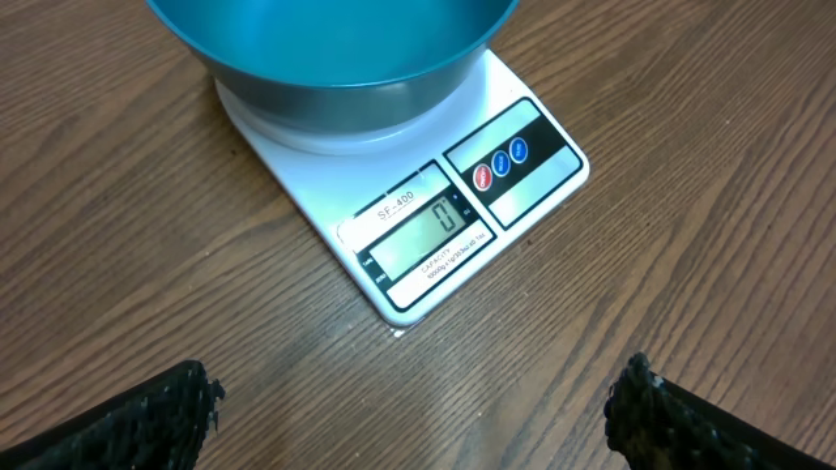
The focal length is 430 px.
Does the ray from the fingers go within 47 millimetres of the display? True or false? -> true
Does the ray from the fingers go within 21 millimetres of the scale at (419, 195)? True or false? -> true
Does the ray from the fingers go within 32 millimetres of the round blue MODE button at (500, 162)? True or false? -> false
